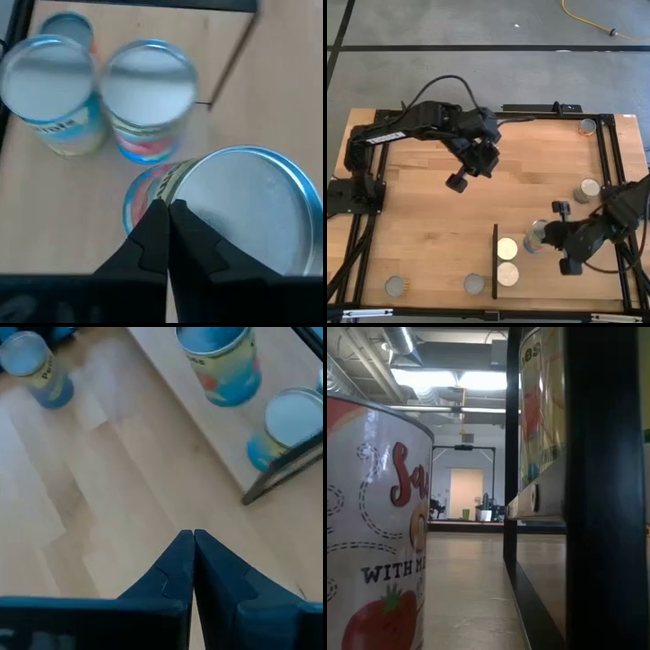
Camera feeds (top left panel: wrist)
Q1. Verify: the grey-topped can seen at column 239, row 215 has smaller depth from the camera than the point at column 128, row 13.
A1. Yes

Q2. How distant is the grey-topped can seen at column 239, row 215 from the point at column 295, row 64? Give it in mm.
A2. 323 mm

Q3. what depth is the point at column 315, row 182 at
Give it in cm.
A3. 33.5 cm

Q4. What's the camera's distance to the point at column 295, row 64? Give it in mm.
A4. 374 mm

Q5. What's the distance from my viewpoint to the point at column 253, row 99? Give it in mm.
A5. 359 mm

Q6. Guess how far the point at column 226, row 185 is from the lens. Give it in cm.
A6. 11.9 cm

